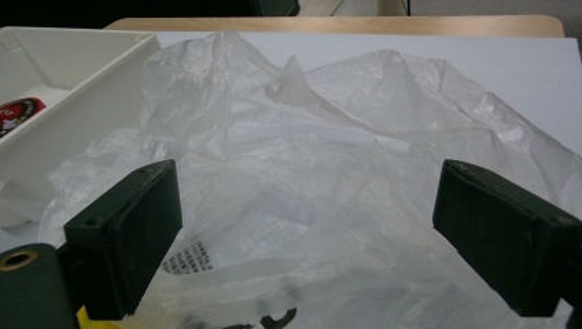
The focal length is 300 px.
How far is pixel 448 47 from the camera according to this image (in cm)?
31.4

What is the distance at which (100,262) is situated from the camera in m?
0.06

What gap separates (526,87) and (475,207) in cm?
24.3

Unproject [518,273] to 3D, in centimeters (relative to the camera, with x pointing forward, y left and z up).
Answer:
(6.7, -5.2, -2.5)

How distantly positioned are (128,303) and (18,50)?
51.9cm

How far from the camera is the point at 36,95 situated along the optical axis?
0.43 meters

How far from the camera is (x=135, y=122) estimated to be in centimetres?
28.9

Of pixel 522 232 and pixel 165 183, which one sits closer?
pixel 522 232

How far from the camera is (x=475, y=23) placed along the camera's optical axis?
1.219 ft

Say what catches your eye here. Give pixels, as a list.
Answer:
- bag (309, 178)

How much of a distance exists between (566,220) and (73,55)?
1.544 feet

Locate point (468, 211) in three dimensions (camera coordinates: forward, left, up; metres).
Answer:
(0.082, -0.049, -0.013)

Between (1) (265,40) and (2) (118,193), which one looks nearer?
(2) (118,193)

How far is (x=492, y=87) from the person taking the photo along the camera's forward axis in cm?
26.1

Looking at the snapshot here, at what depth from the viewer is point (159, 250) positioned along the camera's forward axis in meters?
0.08

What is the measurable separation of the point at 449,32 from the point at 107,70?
38.0 centimetres

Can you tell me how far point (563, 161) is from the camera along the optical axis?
0.19 meters

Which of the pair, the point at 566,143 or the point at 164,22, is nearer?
the point at 566,143
